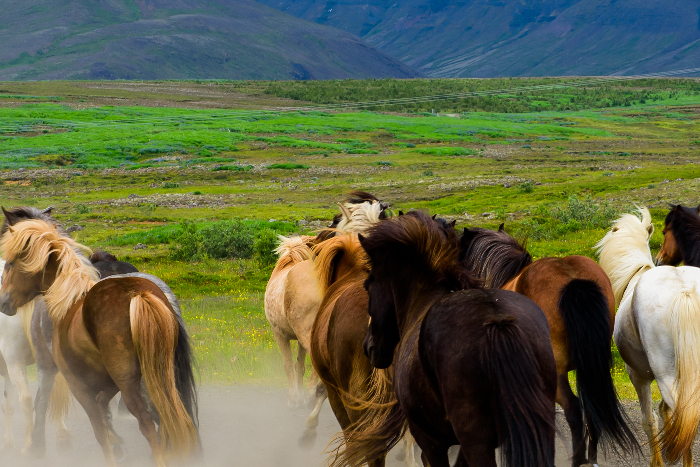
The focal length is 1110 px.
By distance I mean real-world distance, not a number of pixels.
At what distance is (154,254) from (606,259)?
75.0ft

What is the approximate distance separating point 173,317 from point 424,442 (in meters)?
3.64

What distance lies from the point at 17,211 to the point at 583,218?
2565 centimetres

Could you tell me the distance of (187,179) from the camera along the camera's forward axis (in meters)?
63.0

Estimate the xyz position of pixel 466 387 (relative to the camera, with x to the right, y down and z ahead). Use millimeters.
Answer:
(740, 982, 7064)

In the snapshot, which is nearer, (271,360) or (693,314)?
(693,314)

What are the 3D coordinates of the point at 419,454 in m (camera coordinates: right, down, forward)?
(0.74, 2.40, 11.97)

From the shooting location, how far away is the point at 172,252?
32451 mm

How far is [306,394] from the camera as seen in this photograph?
15.4m

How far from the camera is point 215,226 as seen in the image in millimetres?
33984

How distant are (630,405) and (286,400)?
4.64m

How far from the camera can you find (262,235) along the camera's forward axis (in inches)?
1320

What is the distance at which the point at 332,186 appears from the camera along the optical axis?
186 ft

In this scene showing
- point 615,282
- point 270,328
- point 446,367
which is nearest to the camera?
point 446,367

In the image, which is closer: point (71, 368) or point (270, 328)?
point (71, 368)

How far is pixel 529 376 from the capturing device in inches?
274

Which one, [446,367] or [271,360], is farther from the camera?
[271,360]

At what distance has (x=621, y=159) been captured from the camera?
76703 millimetres

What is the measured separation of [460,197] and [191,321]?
27515 millimetres

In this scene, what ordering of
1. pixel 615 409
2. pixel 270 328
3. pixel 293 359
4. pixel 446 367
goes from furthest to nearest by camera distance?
1. pixel 270 328
2. pixel 293 359
3. pixel 615 409
4. pixel 446 367

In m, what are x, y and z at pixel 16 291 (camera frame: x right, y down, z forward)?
(-3.47, 0.60, 11.31)

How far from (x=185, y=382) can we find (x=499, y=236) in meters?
3.30

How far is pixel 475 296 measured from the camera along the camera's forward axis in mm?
7370
